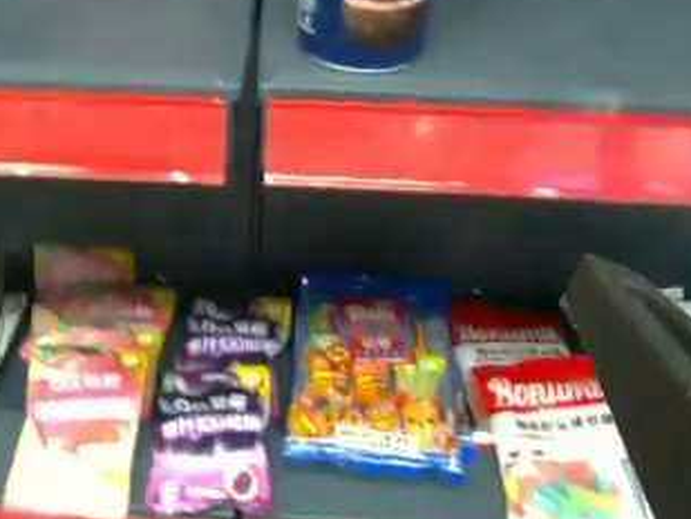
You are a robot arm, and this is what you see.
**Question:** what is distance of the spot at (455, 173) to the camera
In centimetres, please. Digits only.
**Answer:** 35.4

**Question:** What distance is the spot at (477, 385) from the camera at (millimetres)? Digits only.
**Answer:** 711

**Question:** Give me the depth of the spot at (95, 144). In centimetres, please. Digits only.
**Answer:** 33.3

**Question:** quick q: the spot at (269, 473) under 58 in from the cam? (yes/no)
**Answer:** yes

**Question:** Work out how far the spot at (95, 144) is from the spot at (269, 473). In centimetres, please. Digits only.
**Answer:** 40.1

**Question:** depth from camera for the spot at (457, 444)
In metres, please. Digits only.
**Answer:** 0.666

